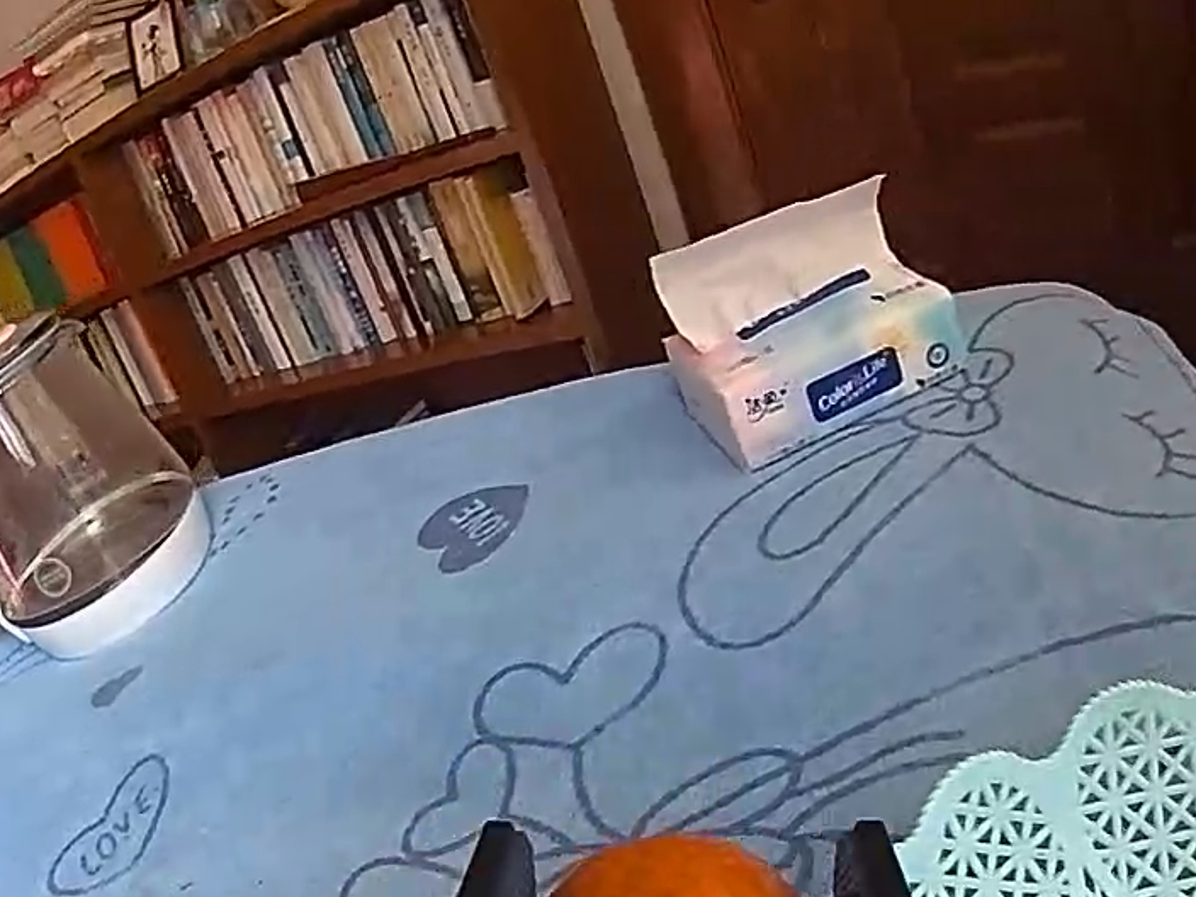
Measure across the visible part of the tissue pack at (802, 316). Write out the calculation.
Real size: about 10.5 cm
Endpoints: (755, 219), (852, 419)
Size in the image = sqrt((852 - 755)^2 + (419 - 219)^2) = 222 px
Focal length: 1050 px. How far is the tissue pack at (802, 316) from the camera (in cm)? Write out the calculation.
Distance = focal length * real size / size in the image = 1050 * 10.5 / 222 = 49.7 cm
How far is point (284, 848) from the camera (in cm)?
36.6
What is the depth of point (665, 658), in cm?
38.7
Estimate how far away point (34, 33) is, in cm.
126.9
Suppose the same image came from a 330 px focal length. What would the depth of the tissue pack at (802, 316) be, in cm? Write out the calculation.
Distance = focal length * real size / size in the image = 330 * 10.5 / 222 = 15.6 cm
